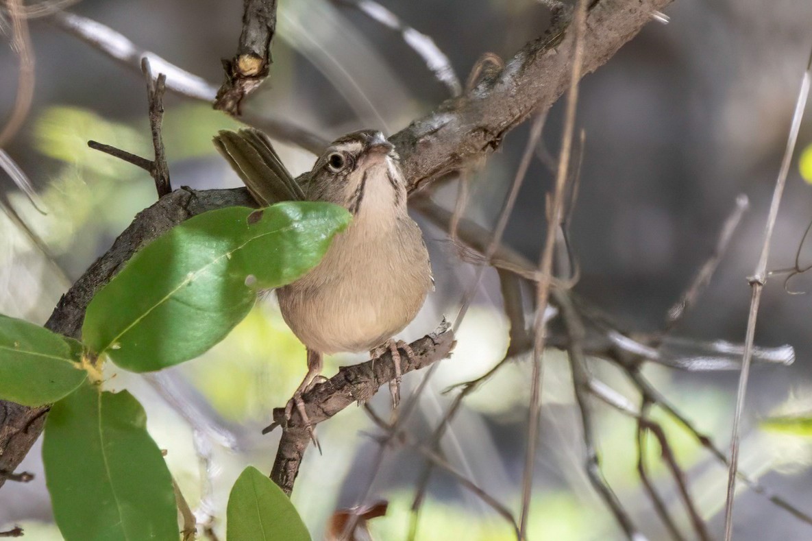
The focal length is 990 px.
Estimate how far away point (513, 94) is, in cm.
37.9
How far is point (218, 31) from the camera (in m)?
0.477
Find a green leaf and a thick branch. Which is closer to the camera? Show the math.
Green leaf: at (204, 280), depth ≈ 27.1 cm
Thick branch: at (343, 397), depth ≈ 33.8 cm
Comparison: 27.1 < 33.8
Closer: green leaf
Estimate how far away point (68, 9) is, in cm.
45.7
